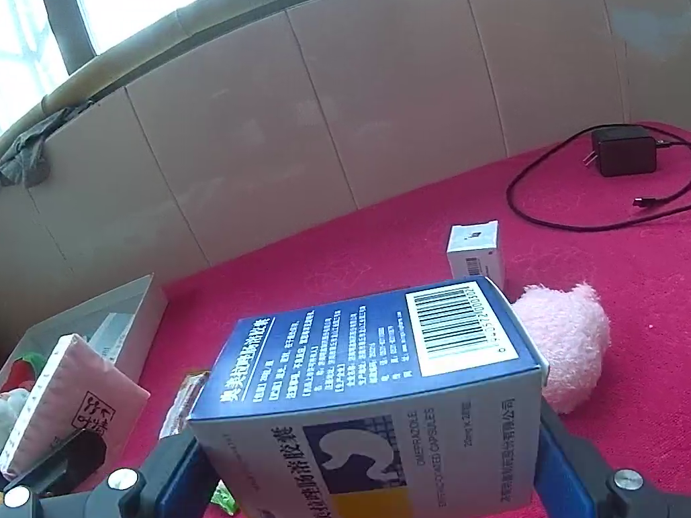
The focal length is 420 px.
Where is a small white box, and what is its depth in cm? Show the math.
Pixel: (472, 244)
Endpoints: (449, 261), (500, 255)
Span in pixels = √((500 − 449)² + (261 − 255)²) = 51 px
Real span ≈ 3.4 cm
Distance = focal length × real span ÷ span in pixels = 420 × 3.4 ÷ 51 = 28.0 cm
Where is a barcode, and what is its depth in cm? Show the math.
Pixel: (456, 329)
Endpoints: (414, 336), (497, 318)
Span in pixels = √((497 − 414)² + (336 − 318)²) = 85 px
Real span ≈ 2.0 cm
Distance = focal length × real span ÷ span in pixels = 420 × 2.0 ÷ 85 = 9.9 cm
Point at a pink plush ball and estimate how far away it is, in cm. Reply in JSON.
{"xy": [565, 326], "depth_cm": 19.1}
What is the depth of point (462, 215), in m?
0.41
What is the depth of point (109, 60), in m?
0.37
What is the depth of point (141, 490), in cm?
6.7
